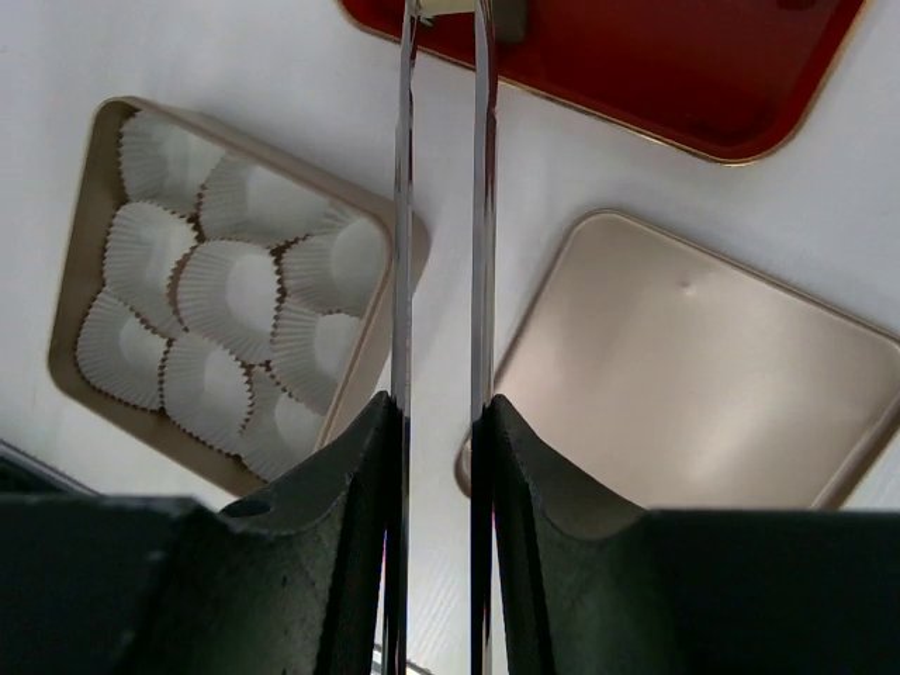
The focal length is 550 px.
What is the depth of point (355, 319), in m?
0.29
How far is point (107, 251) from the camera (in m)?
0.33
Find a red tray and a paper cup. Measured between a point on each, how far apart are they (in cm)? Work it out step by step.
Red tray: at (717, 78), depth ≈ 25.4 cm
Paper cup: at (117, 352), depth ≈ 36.7 cm
Offset in the image plane ≈ 37.3 cm
Depth offset = 36.7 − 25.4 = 11.3 cm
Distance = √(offset in the image plane² + depth offset²) = √(37.3² + 11.3²) = 39.0 cm
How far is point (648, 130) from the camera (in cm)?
25.9
